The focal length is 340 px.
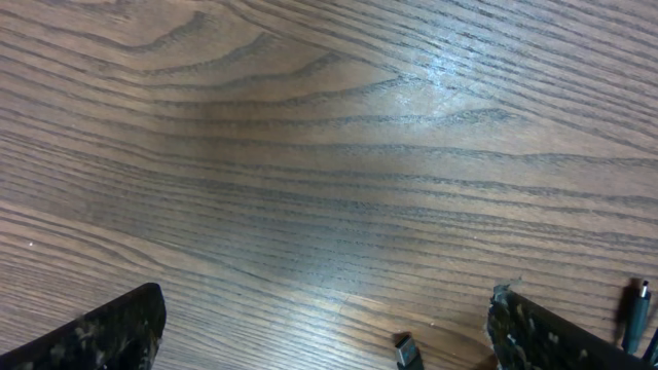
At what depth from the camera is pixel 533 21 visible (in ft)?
0.470

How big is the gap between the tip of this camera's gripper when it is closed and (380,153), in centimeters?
8.8

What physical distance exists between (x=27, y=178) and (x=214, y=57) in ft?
0.401

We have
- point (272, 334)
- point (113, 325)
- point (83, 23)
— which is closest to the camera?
point (113, 325)

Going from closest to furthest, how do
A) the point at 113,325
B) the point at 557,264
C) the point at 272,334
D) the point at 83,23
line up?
the point at 113,325 < the point at 83,23 < the point at 557,264 < the point at 272,334

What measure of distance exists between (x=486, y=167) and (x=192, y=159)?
0.481ft

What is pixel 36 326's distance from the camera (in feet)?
0.669

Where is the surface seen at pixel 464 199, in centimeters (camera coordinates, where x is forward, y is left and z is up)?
(16.9, -6.8, -0.7)

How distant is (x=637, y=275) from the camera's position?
17.8 cm

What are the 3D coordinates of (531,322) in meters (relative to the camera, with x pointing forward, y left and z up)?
(0.076, -0.046, -0.031)

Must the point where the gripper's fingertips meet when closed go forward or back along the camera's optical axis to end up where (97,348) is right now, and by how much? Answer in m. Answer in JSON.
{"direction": "back", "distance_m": 0.026}

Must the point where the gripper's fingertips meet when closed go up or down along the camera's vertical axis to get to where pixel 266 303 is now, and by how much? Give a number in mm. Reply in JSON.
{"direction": "down", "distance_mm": 34}

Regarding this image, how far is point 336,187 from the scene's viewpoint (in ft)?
0.557

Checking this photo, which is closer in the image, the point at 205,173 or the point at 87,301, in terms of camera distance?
the point at 205,173

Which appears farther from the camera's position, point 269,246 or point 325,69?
point 269,246

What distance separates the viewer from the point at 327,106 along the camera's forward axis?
158 mm

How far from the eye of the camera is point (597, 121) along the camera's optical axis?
0.508 feet

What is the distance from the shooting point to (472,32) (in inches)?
5.74

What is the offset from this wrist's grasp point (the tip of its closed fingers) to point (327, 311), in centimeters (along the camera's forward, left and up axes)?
(9.7, 0.1, -3.9)

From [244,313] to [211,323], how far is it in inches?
0.86

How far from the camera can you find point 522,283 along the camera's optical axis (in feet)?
0.598

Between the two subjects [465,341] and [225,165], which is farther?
[465,341]

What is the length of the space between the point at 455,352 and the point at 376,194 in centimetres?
11.2

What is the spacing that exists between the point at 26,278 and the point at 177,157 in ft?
0.406

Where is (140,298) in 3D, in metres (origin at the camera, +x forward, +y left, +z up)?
(0.084, 0.048, -0.029)

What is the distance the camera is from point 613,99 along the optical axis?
0.498ft

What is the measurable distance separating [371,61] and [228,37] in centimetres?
6.6
